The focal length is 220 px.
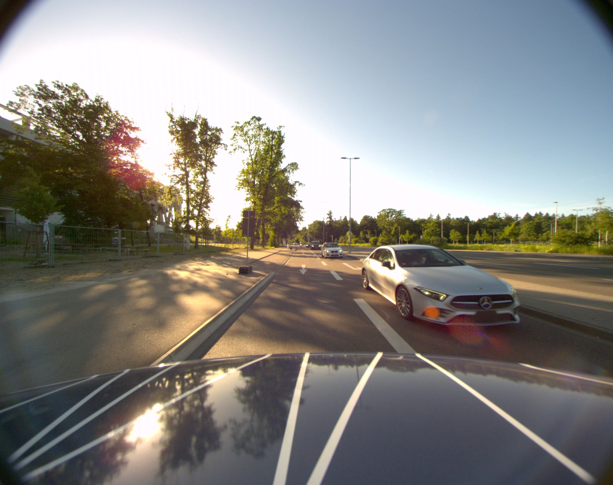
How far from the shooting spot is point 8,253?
17.3 m

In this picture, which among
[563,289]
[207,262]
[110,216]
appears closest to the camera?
[563,289]

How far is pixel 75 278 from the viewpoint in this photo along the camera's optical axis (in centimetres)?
840

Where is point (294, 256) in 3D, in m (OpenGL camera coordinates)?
(-1.52, -1.41, -25.30)

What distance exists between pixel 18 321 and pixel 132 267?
8293 millimetres

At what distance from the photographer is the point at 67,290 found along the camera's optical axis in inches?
260

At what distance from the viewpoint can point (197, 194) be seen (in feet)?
90.7

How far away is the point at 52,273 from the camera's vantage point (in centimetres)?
903

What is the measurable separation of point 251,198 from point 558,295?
32900 mm

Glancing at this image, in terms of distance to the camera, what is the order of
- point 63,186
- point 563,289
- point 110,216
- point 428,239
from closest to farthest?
point 563,289 < point 63,186 < point 110,216 < point 428,239

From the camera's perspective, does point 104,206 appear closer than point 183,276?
No

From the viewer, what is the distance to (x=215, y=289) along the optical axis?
23.8 feet

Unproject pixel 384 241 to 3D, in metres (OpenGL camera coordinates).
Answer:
(22.50, 1.05, -63.36)

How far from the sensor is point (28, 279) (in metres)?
7.88

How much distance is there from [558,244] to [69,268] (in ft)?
128

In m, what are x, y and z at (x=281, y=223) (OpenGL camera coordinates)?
(-6.89, 5.42, -55.73)

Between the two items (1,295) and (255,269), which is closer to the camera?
(1,295)

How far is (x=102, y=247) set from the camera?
21.6m

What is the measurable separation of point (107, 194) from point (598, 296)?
38689 mm

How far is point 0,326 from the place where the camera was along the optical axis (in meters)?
3.87

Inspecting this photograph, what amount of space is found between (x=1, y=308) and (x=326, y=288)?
814 centimetres

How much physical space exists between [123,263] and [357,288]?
46.9 feet

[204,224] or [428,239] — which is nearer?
[204,224]
